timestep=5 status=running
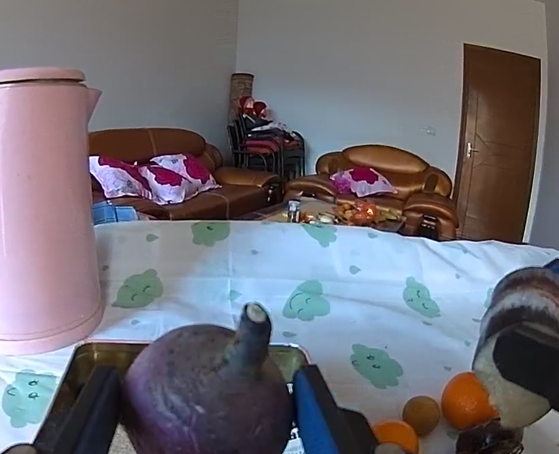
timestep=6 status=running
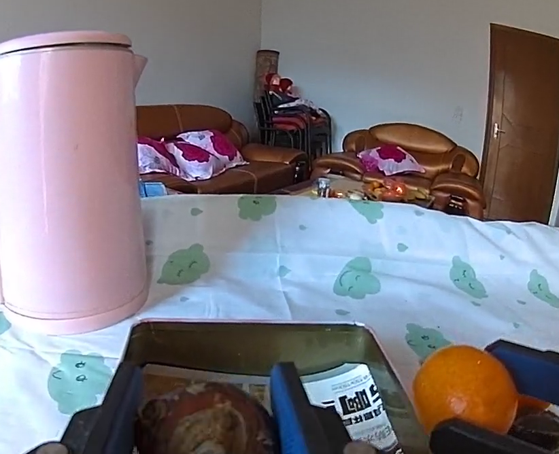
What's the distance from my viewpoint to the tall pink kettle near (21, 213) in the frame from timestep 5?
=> I'd estimate 10.6 inches.
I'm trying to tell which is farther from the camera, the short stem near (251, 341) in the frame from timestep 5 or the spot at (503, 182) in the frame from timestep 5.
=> I'd go with the spot at (503, 182) in the frame from timestep 5.
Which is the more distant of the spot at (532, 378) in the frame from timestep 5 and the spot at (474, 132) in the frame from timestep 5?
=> The spot at (474, 132) in the frame from timestep 5 sits farther back.
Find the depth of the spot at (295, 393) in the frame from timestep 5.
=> 4.4 inches or so.
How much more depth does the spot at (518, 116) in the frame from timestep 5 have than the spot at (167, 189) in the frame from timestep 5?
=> Looks like 43.2 inches.
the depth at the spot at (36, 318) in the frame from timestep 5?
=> Roughly 11.2 inches from the viewpoint.
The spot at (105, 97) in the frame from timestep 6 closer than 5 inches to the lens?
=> no
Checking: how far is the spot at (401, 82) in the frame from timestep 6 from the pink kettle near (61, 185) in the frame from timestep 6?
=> About 171.2 inches apart.
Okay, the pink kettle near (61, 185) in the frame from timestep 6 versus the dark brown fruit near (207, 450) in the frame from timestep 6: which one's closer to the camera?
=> The dark brown fruit is nearer the lens.
